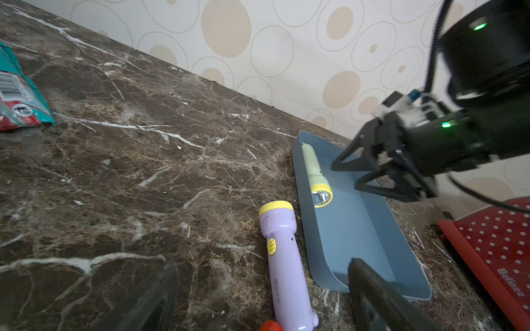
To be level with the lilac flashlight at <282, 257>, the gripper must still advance 7.2 cm.
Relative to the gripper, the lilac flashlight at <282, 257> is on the right.
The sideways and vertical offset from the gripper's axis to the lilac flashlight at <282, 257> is 2.1 cm to the right and 8.3 cm down.
